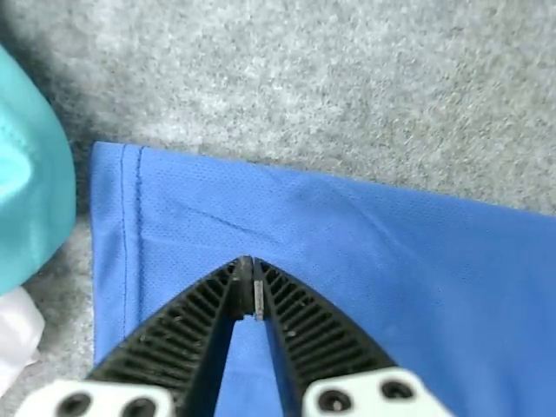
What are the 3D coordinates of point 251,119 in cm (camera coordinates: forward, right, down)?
(14.9, -0.6, -3.2)

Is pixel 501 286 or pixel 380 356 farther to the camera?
pixel 501 286

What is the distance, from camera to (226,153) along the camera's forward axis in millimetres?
153

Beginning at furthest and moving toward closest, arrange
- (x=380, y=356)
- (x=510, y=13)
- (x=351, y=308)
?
(x=351, y=308), (x=510, y=13), (x=380, y=356)

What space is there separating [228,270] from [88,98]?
83 millimetres

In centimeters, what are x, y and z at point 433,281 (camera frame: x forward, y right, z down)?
(16.2, 6.8, 3.2)

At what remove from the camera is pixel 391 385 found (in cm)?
7.6

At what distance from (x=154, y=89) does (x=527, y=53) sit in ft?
0.435

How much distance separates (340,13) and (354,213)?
0.073 meters

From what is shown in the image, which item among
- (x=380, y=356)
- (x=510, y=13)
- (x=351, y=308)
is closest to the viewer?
(x=380, y=356)

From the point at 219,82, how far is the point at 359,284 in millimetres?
96

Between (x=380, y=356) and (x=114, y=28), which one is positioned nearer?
(x=380, y=356)

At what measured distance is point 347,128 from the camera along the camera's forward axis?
15.1cm

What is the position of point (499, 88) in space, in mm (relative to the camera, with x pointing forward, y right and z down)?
(143, 83, -42)

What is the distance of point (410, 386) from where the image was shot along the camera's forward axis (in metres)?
0.074

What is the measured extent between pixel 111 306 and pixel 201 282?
0.076 metres

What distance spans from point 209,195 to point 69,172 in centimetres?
4.9

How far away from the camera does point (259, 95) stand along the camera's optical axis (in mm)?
146

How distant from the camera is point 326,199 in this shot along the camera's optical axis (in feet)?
0.509

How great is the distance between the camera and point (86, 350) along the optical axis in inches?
7.16

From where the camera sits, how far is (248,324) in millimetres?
167

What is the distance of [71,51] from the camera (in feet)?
0.459

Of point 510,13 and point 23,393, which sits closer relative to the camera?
point 510,13
